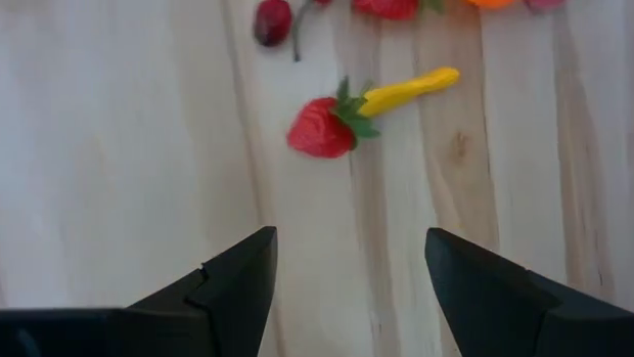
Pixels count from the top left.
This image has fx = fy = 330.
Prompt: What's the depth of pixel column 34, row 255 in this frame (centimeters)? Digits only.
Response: 18.1

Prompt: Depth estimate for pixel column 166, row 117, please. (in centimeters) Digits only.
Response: 18.1

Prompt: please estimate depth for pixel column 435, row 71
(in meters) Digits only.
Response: 0.186

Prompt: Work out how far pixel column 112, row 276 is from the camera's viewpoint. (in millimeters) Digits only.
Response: 186

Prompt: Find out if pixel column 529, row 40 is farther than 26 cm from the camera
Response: nope

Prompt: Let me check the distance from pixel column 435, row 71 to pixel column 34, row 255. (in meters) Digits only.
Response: 0.244

